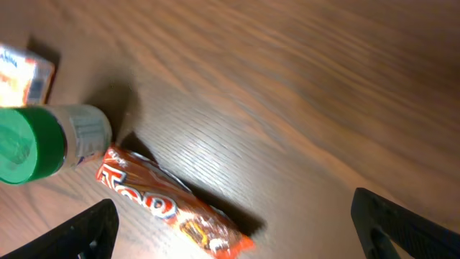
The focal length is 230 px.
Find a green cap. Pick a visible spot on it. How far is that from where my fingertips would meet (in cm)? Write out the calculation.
Where the fingertips would meet: at (227, 214), depth ~ 9.5 cm
Green cap: at (32, 139), depth ~ 18.4 cm
Forward = object depth - fingertip depth = 18.4 - 9.5 = 8.9 cm
Right of the fingertips ~ -15.6 cm
Down from the fingertips ~ -2.6 cm
Distance = sqrt(forward**2 + right**2 + down**2) = sqrt(8.9**2 + (-15.6)**2 + (-2.6)**2) = 18.1 cm
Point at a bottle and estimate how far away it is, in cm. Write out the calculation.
Location: (56, 137)
Edge pixels: (54, 106), (56, 172)
Size in pixels = sqrt((56 - 54)**2 + (172 - 106)**2) = 66 px
Actual size ~ 6.1 cm
Distance = focal length * actual size / size in pixels = 230 * 6.1 / 66 = 21.3 cm
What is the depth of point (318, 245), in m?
0.213
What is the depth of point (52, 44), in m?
0.272
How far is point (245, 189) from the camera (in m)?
0.227
